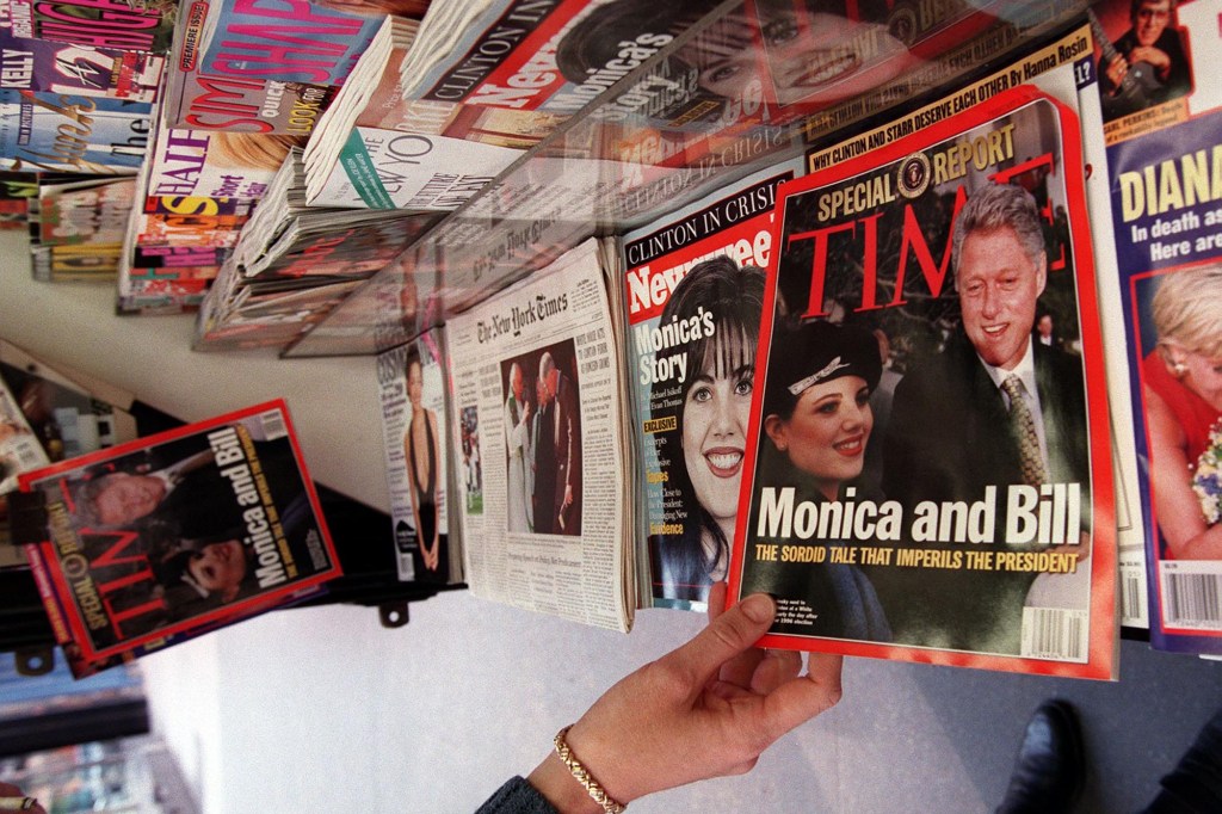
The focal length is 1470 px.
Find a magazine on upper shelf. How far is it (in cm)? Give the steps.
Pixel: (955, 402)
Edge pixels: (925, 661), (955, 113)
Apparent size = √((955 - 925)² + (661 - 113)²) = 549 px
Real size ≈ 26.9 cm
Distance = focal length · real size / apparent size = 1470 · 26.9 / 549 = 72.0 cm
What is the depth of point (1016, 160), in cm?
70.1
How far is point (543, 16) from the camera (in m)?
0.66
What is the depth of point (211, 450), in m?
1.58
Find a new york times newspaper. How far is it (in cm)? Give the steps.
Pixel: (543, 446)
Edge pixels: (536, 273), (557, 615)
Apparent size = √((557 - 536)² + (615 - 273)²) = 343 px
Real size ≈ 27.0 cm
Distance = focal length · real size / apparent size = 1470 · 27.0 / 343 = 115.7 cm
